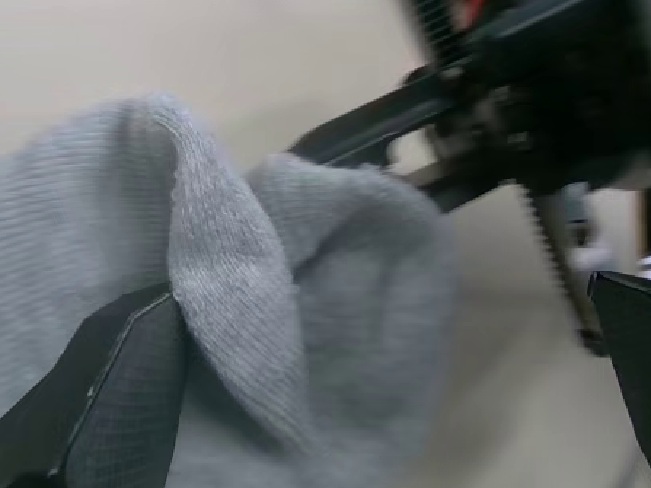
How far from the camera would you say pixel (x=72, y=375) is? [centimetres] 6.4 centimetres.
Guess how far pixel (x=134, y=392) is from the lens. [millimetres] 70 millimetres.
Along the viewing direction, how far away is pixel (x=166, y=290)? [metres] 0.083 metres.
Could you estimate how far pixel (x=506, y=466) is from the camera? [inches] 5.8 inches.
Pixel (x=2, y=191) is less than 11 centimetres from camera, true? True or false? True.
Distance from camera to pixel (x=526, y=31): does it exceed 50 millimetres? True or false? True.
